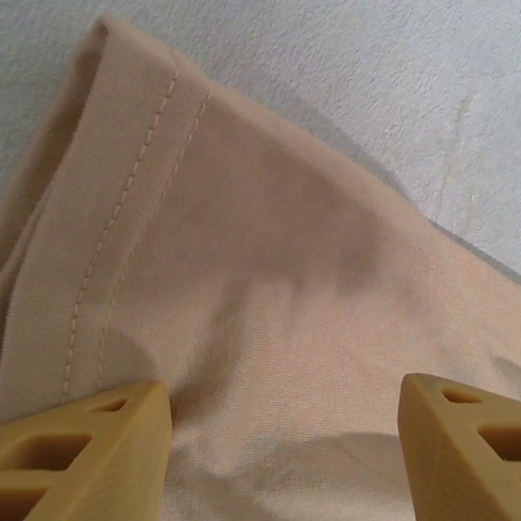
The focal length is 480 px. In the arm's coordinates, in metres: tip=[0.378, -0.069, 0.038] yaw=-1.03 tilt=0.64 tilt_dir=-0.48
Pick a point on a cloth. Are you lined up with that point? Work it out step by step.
Cloth: at (257, 238)
Going straight down, the gripper lands at: (240, 365)
Error right in the image ≈ 0.004 m
Error up in the image ≈ 0.029 m
Image right, in the arm's axes = (cos(yaw), sin(yaw)) = (cos(-1.03), sin(-1.03)) = (0.515, -0.857)
Image up, in the arm's axes = (-sin(yaw), cos(yaw)) = (0.857, 0.515)
Move = error right × image right + error up × image up = 0.004 × (0.515, -0.857) + 0.029 × (0.857, 0.515) = (0.027, 0.012) m
Goal = tip + move = (0.378, -0.069) + (0.027, 0.012) = (0.405, -0.057) m
Distance to move = √(0.027² + 0.012²) = 0.030 m
Lined up (within 0.02 m)? 0.030 ≥ 0.02, so no
